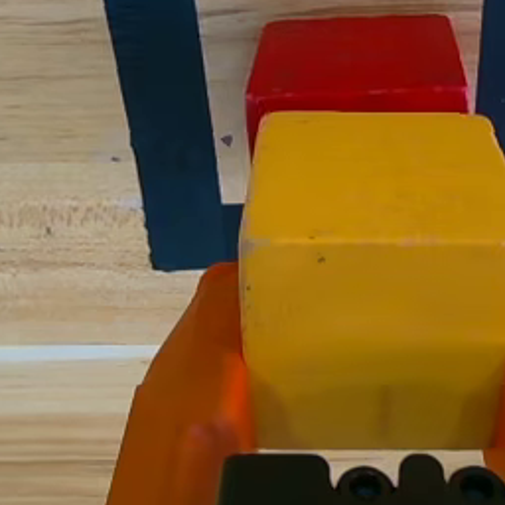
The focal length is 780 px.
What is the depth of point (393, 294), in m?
0.10
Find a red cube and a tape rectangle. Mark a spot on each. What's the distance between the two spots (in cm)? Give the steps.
Red cube: at (354, 68), depth ≈ 14.3 cm
Tape rectangle: at (158, 50), depth ≈ 17.3 cm
Offset in the image plane ≈ 4.4 cm
Depth offset = 17.3 - 14.3 = 3.0 cm
Total distance = √(offset in the image plane² + depth offset²) = √(4.4² + 3.0²) = 5.3 cm
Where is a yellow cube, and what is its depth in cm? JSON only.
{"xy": [383, 271], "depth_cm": 10.3}
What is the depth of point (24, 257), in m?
0.21
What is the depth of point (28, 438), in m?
0.25
